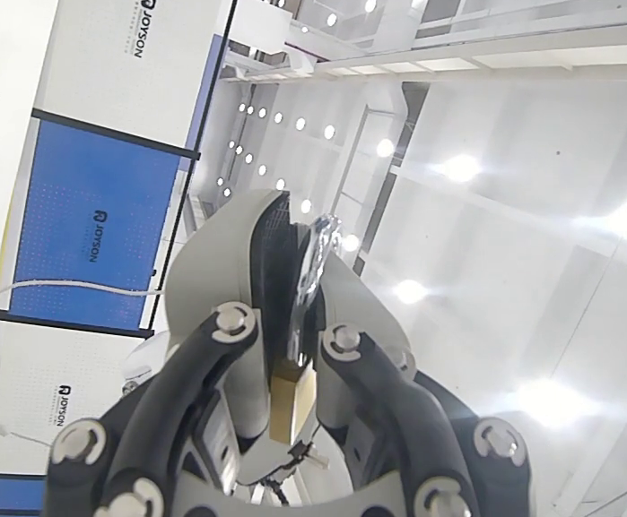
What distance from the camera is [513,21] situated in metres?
6.92

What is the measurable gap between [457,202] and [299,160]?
5.36 meters

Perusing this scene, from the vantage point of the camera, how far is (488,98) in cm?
741.3

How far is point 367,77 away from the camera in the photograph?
993.0cm

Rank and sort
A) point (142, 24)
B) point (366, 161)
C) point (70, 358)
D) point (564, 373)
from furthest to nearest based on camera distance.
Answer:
point (366, 161) > point (564, 373) > point (70, 358) > point (142, 24)

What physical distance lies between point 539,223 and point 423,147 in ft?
10.11

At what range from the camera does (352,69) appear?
943.6 centimetres

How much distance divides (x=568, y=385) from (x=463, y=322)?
1.94 meters

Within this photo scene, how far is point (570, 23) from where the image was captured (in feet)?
19.52

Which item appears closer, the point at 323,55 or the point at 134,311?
the point at 134,311

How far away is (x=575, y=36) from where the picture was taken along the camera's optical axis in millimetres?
5160

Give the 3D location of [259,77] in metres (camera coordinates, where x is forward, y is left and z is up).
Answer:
(11.328, 1.460, 4.928)

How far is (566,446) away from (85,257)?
6392 millimetres

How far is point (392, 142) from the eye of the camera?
945.1 cm

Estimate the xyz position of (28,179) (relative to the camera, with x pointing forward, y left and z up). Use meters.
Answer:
(2.750, 1.922, 0.527)

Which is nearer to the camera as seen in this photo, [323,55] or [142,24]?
[142,24]

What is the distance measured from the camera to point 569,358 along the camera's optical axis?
596.4 cm

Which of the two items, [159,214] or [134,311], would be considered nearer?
[159,214]

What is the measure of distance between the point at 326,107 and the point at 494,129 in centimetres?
515.9

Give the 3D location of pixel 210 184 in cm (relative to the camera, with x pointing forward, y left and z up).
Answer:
(1216.9, 296.8, 214.4)

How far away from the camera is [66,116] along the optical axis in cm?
264.7

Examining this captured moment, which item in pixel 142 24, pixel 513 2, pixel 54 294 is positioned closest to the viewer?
pixel 142 24

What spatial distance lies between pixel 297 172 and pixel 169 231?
9.16 meters
